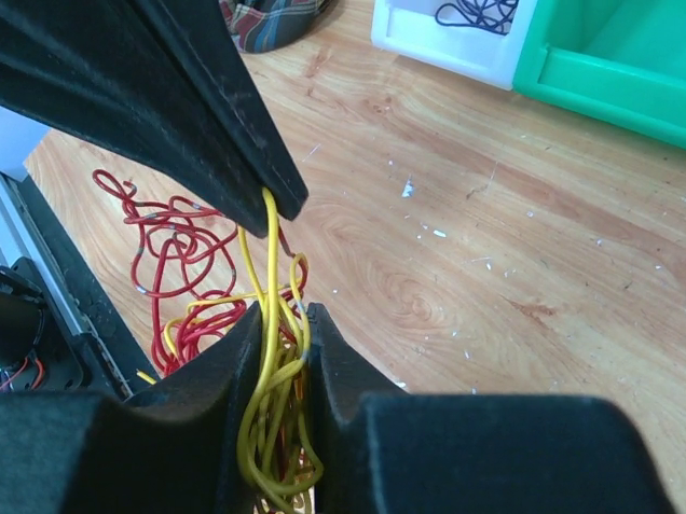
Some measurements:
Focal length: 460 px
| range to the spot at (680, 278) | 10 in |
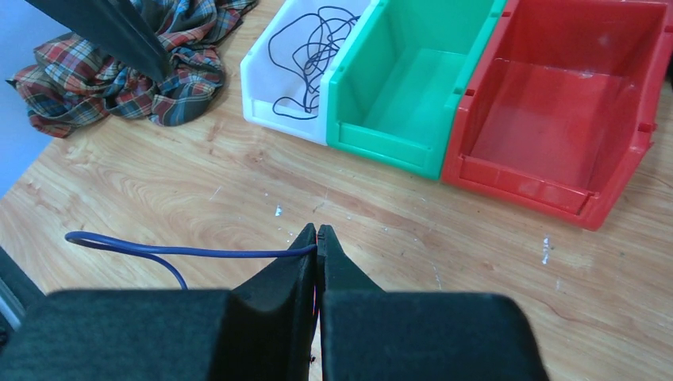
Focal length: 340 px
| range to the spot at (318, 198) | 14 in |
